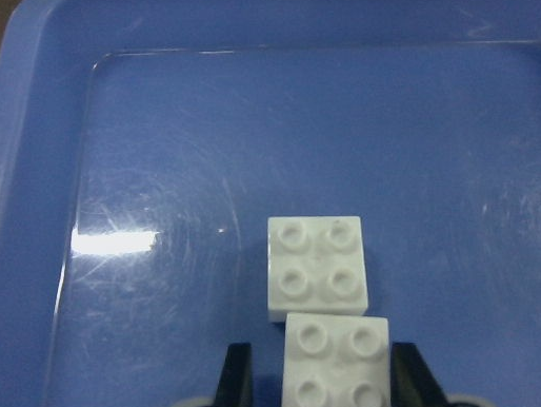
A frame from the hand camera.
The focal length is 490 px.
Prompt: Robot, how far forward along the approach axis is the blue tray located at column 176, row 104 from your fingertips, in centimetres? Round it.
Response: ~6 cm

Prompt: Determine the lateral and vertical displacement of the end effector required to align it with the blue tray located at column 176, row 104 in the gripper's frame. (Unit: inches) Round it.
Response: 2 in left / 4 in up

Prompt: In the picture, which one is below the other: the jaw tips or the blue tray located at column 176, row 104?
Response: the jaw tips

